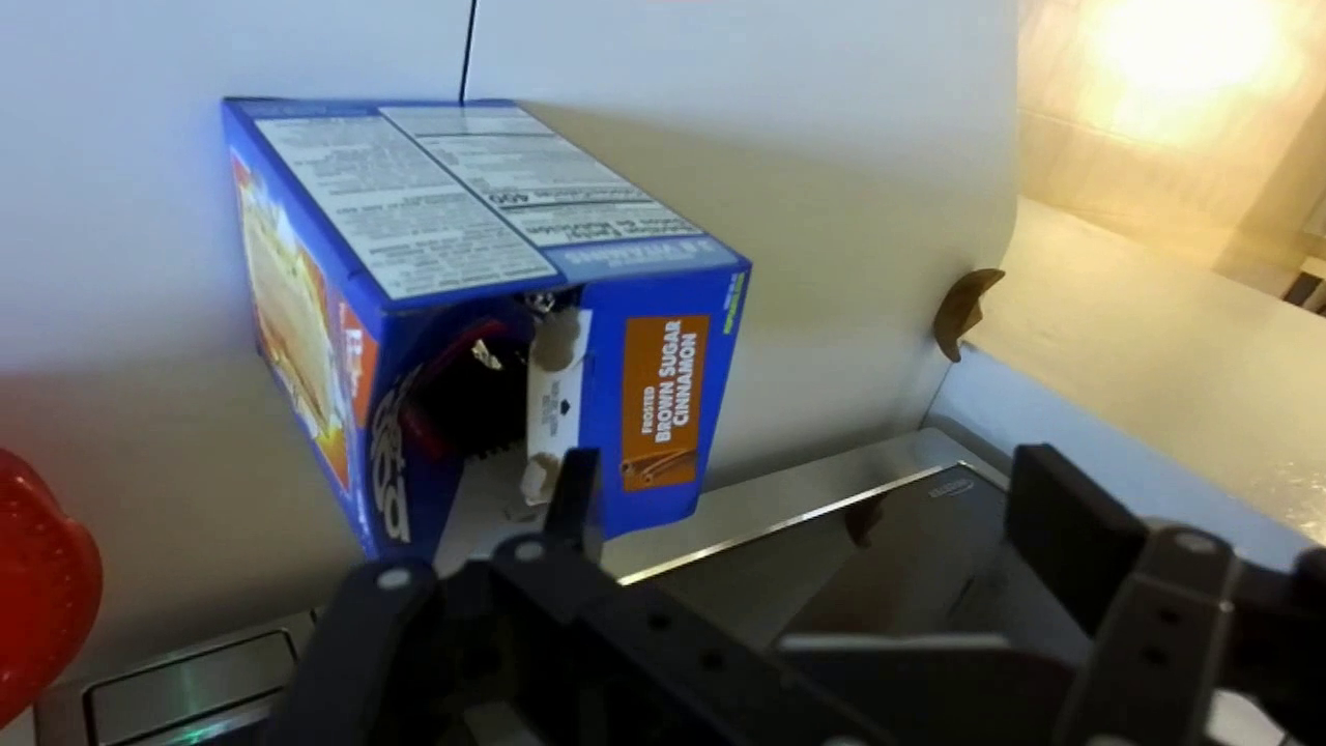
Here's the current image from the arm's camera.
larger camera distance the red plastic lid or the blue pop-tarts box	The red plastic lid
